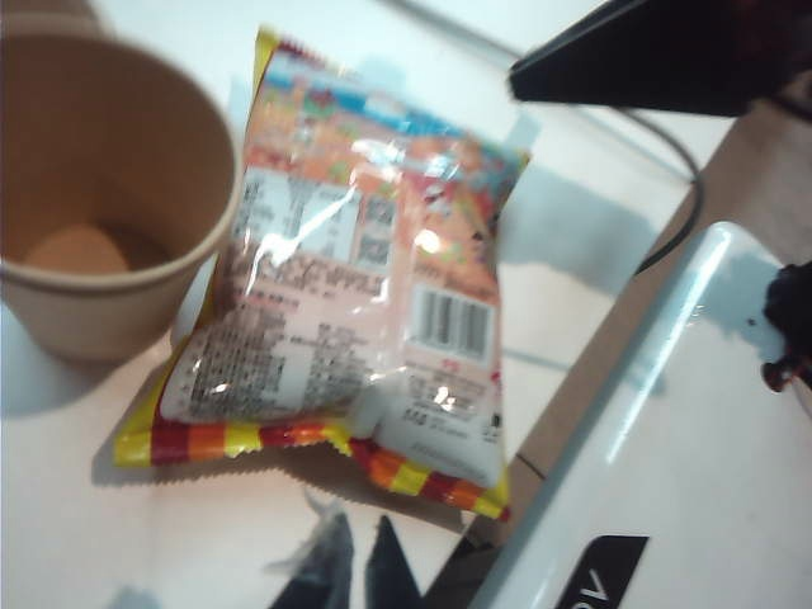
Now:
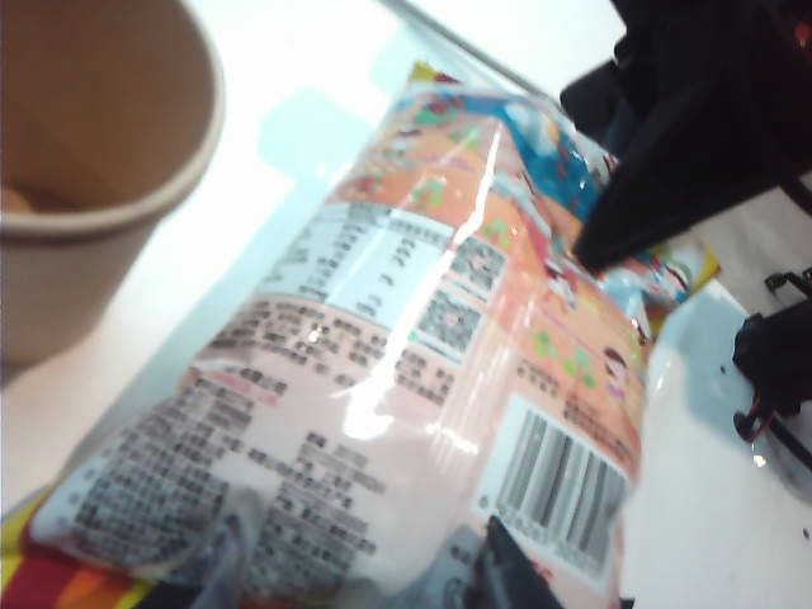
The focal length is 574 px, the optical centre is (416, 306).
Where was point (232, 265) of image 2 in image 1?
hidden
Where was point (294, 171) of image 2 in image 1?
hidden
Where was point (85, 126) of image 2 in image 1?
[145, 175]
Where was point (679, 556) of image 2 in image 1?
[696, 502]
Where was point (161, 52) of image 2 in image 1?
[194, 122]
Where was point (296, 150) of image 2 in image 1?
hidden
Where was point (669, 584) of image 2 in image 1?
[684, 527]
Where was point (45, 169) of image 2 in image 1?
[118, 208]
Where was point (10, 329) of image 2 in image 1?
[105, 340]
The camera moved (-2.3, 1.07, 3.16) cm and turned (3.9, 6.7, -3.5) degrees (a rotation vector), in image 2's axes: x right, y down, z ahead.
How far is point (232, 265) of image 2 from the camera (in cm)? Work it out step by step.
Match in image 1: hidden, so can't triangulate
Estimated depth ≈ 21.7 cm
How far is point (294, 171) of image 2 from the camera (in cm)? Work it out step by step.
Match in image 1: hidden, so can't triangulate
Estimated depth ≈ 25.1 cm
